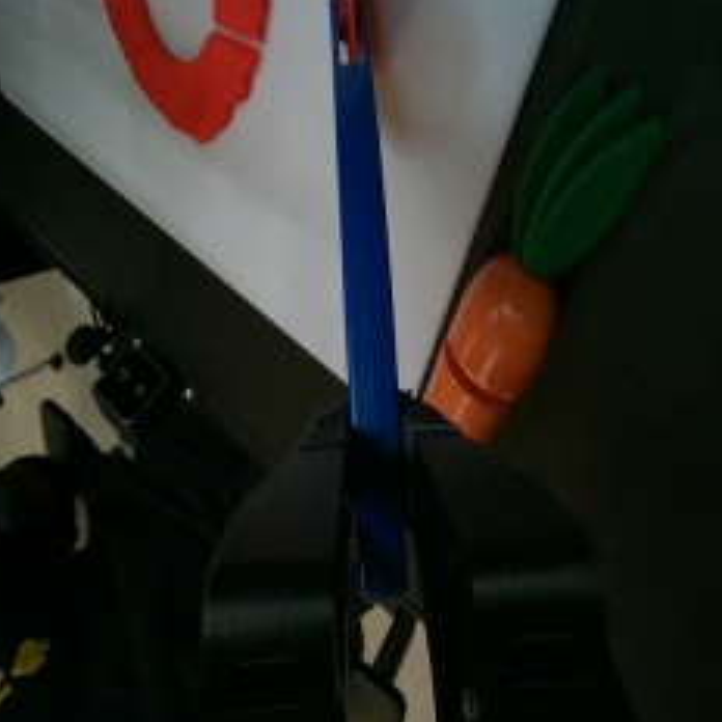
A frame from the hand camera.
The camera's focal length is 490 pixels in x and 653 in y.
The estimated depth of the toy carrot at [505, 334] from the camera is 19.9 cm.
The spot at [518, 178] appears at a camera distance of 20.0 cm.
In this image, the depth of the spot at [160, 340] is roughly 39.1 cm.
